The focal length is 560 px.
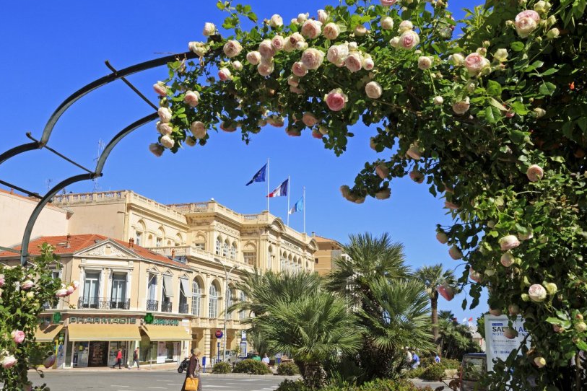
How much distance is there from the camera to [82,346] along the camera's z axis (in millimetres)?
39677

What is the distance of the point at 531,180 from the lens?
2.72m

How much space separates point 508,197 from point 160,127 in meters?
2.14

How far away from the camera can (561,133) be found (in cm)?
291

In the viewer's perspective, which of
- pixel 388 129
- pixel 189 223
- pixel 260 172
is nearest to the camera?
pixel 388 129

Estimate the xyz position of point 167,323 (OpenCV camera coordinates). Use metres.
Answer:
(-10.39, 10.60, 46.40)

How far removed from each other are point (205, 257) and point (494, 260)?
51.4 meters

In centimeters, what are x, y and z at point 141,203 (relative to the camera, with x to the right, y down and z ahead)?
(-1424, 71, 5243)

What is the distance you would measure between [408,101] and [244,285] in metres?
25.5

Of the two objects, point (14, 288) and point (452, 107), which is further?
point (14, 288)

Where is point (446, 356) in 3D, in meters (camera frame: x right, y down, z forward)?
(12.14, 12.79, 44.37)

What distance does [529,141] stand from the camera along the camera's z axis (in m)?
2.71

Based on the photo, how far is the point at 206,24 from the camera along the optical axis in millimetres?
3672

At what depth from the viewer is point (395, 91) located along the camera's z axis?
2902mm

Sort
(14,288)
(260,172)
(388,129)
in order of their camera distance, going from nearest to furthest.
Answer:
(388,129), (14,288), (260,172)

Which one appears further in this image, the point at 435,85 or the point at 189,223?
the point at 189,223

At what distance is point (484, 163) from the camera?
302cm

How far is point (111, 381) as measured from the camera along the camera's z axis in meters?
26.7

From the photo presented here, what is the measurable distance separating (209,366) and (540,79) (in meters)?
47.1

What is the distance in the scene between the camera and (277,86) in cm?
341

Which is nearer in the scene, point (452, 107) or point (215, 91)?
point (452, 107)

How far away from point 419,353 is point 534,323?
933cm

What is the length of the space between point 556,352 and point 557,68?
4.82 feet
